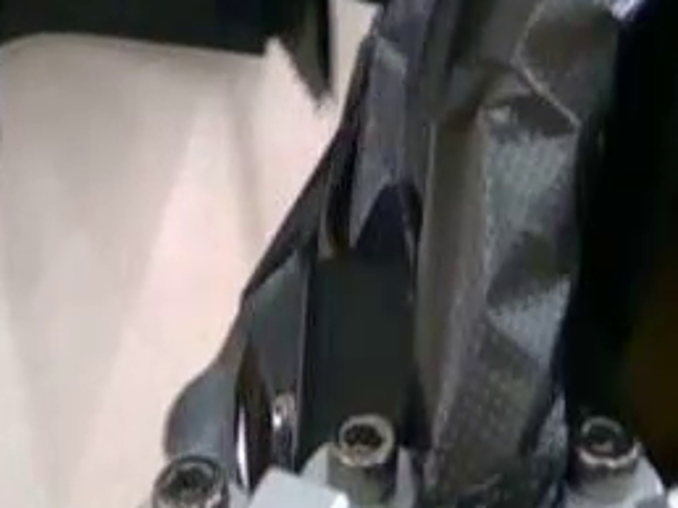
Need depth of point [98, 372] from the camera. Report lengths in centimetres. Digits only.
48.2
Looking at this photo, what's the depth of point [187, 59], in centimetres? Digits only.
45.0
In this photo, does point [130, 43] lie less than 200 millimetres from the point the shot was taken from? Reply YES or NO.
NO
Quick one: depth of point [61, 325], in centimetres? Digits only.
46.1
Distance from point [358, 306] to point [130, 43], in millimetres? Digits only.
344
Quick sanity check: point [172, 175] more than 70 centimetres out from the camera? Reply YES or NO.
NO
